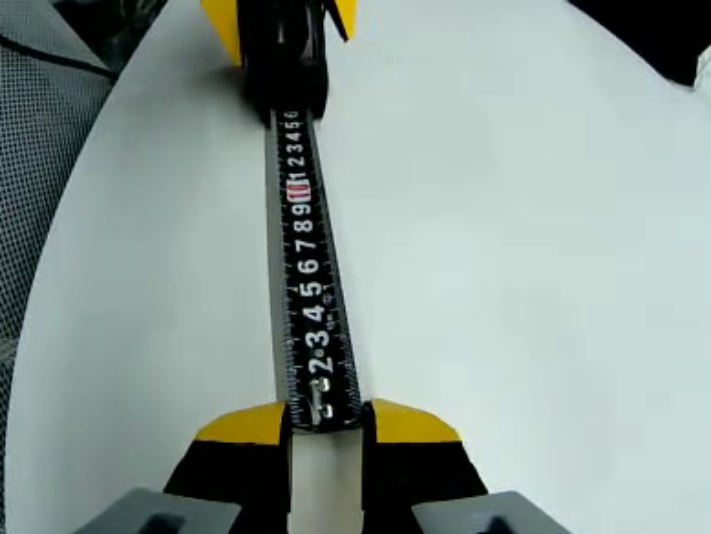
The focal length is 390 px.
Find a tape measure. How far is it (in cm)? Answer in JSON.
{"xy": [326, 401], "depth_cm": 11.7}
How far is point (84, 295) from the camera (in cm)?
15.7
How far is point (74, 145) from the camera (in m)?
0.243
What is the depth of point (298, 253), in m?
0.160
